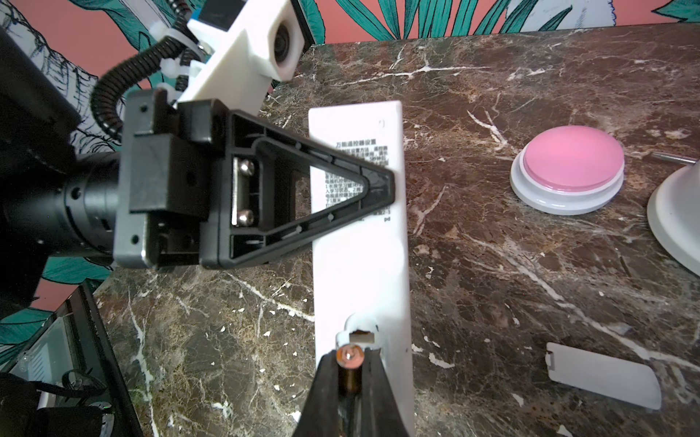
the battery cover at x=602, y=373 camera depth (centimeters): 17.2
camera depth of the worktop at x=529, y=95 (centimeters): 31.5
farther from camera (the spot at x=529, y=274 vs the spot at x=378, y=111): spot at x=529, y=274
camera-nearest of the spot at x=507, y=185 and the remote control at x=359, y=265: remote control at x=359, y=265
